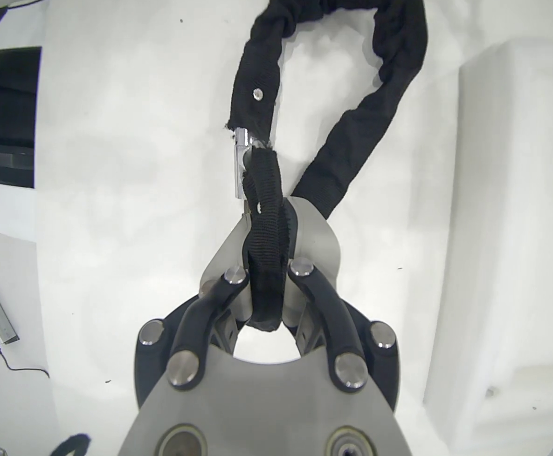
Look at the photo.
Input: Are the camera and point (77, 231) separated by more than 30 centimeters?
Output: No.
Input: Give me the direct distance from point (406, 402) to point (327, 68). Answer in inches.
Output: Approx. 12.0 inches.
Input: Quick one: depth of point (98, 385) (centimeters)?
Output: Approx. 23.2 centimeters.
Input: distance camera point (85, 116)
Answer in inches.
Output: Approx. 6.8 inches.
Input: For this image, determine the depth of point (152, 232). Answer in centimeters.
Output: Approx. 19.1 centimeters.
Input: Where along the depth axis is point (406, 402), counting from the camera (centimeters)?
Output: Approx. 21.1 centimeters.
